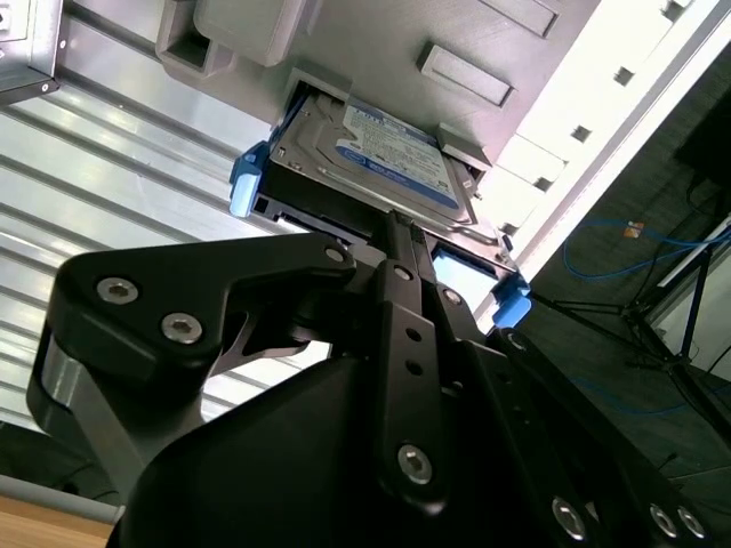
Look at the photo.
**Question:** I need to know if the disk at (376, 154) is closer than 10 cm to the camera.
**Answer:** No

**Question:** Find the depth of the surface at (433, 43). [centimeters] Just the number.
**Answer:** 26.2

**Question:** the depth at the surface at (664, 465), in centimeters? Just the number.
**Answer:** 171.6

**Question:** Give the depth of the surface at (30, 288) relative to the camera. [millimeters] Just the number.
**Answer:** 372

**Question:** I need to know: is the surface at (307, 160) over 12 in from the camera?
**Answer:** No

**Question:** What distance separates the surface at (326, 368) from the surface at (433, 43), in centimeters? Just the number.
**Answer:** 23.7

